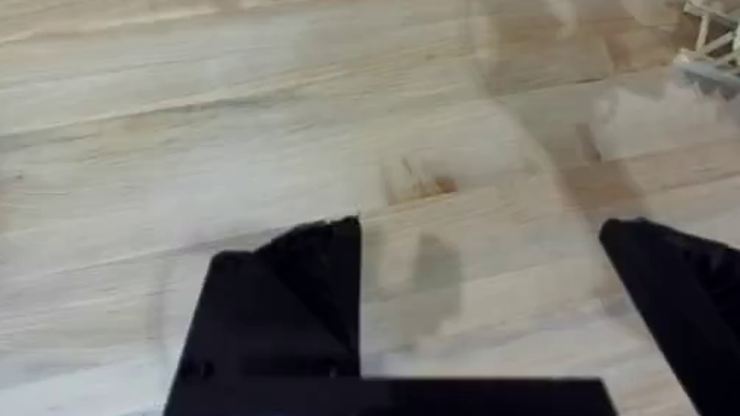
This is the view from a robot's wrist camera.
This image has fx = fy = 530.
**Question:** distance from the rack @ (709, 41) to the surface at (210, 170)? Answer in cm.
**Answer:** Close to 57 cm.

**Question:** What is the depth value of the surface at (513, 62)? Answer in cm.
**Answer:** Approximately 58 cm.

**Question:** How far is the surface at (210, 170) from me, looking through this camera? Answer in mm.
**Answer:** The camera is 519 mm from the surface at (210, 170).

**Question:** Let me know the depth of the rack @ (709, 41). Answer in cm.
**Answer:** Estimated at 61 cm.

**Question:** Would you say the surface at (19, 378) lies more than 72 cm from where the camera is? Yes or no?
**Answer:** No.

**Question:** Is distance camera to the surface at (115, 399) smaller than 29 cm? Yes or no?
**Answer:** No.

